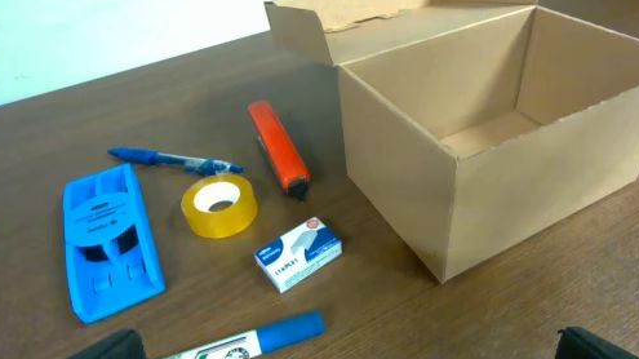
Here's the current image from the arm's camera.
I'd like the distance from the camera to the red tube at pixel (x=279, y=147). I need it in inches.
13.5 inches.
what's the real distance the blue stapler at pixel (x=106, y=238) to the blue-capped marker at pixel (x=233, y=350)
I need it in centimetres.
12.9 centimetres.
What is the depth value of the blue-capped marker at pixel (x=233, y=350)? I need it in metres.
0.235 metres.
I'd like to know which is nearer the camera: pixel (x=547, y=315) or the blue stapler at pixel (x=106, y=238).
Pixel (x=547, y=315).
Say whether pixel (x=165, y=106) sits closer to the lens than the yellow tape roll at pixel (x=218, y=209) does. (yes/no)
No.
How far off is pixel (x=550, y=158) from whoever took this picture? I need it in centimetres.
23.3 centimetres.
